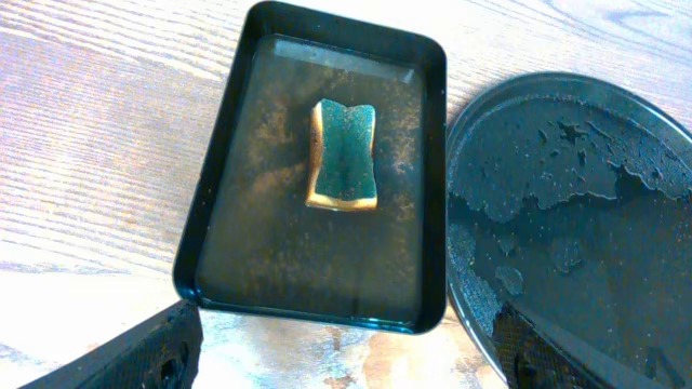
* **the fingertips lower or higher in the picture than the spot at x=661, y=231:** lower
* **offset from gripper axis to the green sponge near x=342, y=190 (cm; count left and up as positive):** (0.5, -4.5)
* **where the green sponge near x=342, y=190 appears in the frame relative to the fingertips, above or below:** above
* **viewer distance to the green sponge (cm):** 27.4
